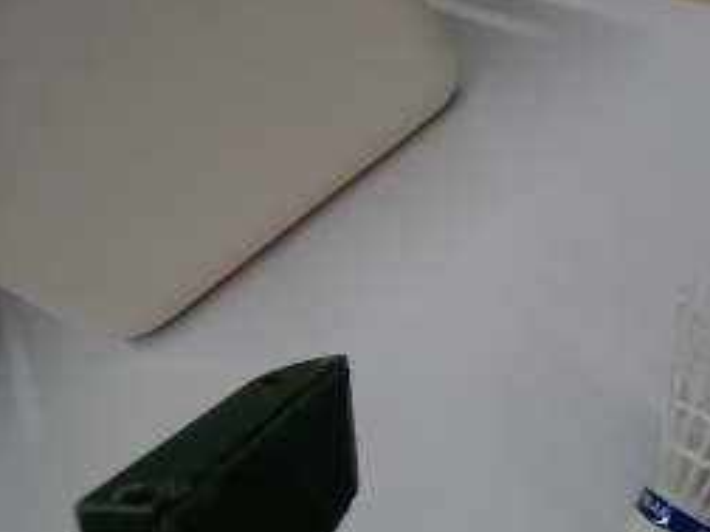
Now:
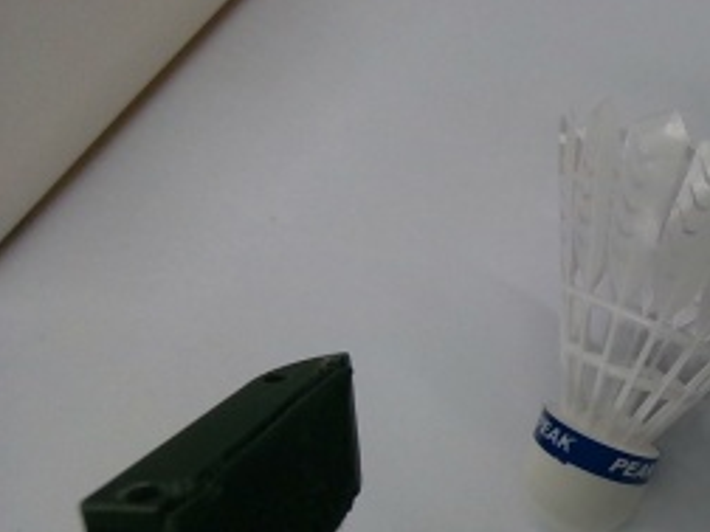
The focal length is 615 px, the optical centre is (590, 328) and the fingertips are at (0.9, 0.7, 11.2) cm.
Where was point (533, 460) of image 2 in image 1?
[634, 525]
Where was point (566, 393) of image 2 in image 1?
[664, 478]
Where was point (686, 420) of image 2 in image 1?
out of view
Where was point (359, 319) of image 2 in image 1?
[483, 406]
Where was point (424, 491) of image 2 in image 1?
out of view
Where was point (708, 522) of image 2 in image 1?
out of view
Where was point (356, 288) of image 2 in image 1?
[482, 381]
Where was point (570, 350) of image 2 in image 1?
[672, 446]
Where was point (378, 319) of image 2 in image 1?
[501, 409]
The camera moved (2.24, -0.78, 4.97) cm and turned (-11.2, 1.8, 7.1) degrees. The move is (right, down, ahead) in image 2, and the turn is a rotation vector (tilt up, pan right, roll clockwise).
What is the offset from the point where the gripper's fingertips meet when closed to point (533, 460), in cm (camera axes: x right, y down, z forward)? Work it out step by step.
In image 1: (634, 525)
Lens distortion: small
Corrected for the turn = (634, 525) rotated by (11.2, -1.8, -7.1) degrees = (629, 393)
Disparity in x = 629 - 533 = 96 px
Pixels from centre = 629 - 590 = 39 px
Depth = (focal length * move right - pixels from centre * move ahead) / disparity = (615 * 2.24 - 39 * 4.97) / 96 = (1377.6 - 193.83) / 96 = 1183.77 / 96 = 12.3 cm
Right of the camera = (x - centre x) * depth / focal length = (533 - 590) * 12.3 / 615 = -1.1 cm
Down from the camera = (y - centre y) * depth / focal length = (460 - 328) * 12.3 / 615 = 2.6 cm
Offset = (right, down, depth) - fingertips = (-1.1, 2.6, 12.3) - (0.9, 0.7, 11.2) = (-2.0, 1.9, 1.1) cm
If I closed now, would that point be between the fingertips? no
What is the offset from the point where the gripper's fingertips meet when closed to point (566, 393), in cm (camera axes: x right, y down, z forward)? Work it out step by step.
In image 1: (664, 478)
Lens distortion: small
Corrected for the turn = (664, 478) rotated by (11.2, -1.8, -7.1) degrees = (653, 346)
Disparity in x = 653 - 566 = 87 px
Pixels from centre = 653 - 590 = 63 px
Depth = (focal length * move right - pixels from centre * move ahead) / disparity = (615 * 2.24 - 63 * 4.97) / 87 = (1377.6 - 313.11) / 87 = 1064.49 / 87 = 12.2 cm
Right of the camera = (x - centre x) * depth / focal length = (566 - 590) * 12.2 / 615 = -0.5 cm
Down from the camera = (y - centre y) * depth / focal length = (393 - 328) * 12.2 / 615 = 1.3 cm
Offset = (right, down, depth) - fingertips = (-0.5, 1.3, 12.2) - (0.9, 0.7, 11.2) = (-1.4, 0.6, 1.0) cm
If I closed now, would that point be between the fingertips? maybe
